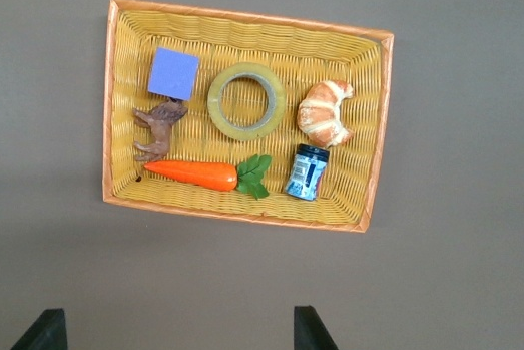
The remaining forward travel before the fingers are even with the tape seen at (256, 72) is 40.4 cm.
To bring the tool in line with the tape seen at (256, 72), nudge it right.
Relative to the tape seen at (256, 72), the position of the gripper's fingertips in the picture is lower.
